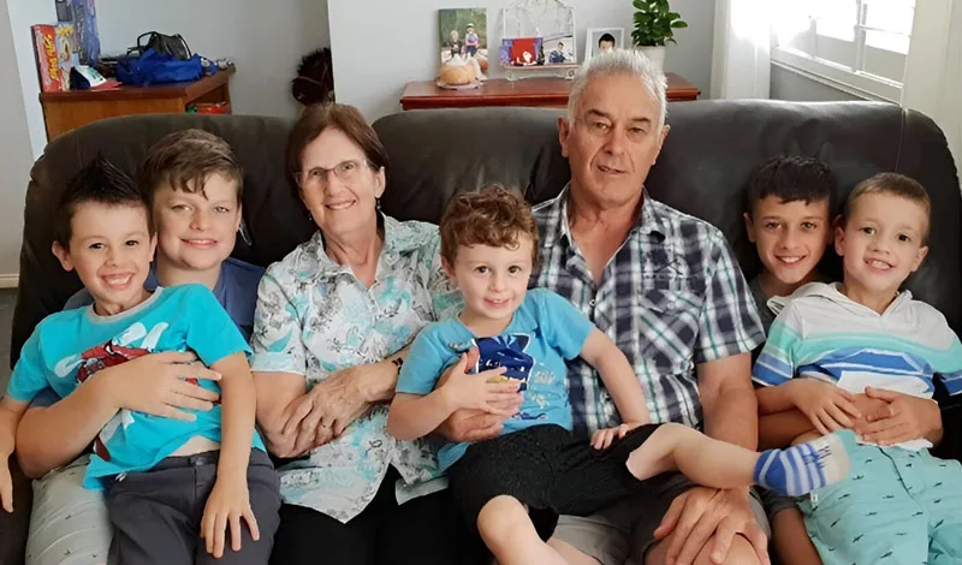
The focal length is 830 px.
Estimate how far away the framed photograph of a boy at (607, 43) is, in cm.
395.1
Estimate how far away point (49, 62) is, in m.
4.027
